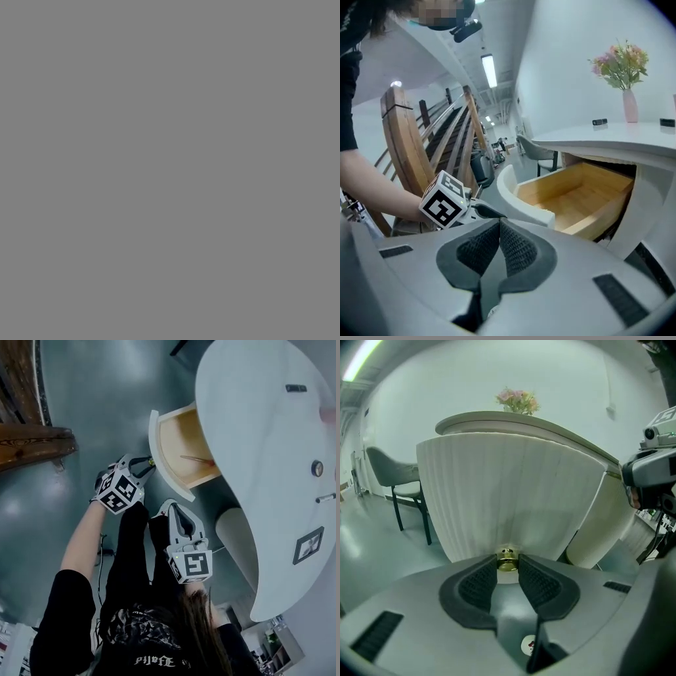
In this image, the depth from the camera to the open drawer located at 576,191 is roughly 35.2 cm.
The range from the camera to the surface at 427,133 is 62.4 cm.
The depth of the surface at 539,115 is 172.7 cm.
